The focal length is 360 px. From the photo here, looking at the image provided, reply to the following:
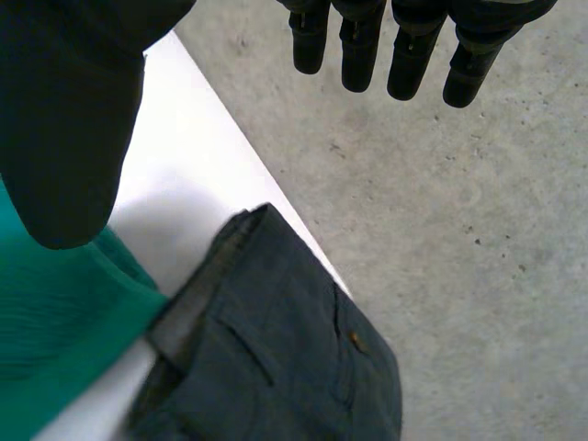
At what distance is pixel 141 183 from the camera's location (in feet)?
0.96

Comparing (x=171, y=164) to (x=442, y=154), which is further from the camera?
(x=442, y=154)

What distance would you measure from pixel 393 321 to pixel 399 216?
181 mm

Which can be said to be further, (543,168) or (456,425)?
(456,425)

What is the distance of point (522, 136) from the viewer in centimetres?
47.9

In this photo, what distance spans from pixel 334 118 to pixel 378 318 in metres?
0.33

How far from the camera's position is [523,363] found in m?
0.57

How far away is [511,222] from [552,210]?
0.05 m

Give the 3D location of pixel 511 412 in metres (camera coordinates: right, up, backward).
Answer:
(0.366, -0.324, -0.594)

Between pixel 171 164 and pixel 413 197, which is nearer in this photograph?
pixel 171 164

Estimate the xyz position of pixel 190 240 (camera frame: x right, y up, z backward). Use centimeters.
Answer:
(-8.5, -1.9, -30.7)

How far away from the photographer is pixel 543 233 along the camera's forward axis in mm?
506

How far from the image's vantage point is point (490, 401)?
598 millimetres

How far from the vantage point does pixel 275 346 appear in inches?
7.79

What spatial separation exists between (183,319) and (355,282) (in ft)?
1.41

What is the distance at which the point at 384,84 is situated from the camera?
1.645 ft

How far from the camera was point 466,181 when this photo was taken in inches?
20.14

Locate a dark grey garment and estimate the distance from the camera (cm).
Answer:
[277,349], 19.8 cm
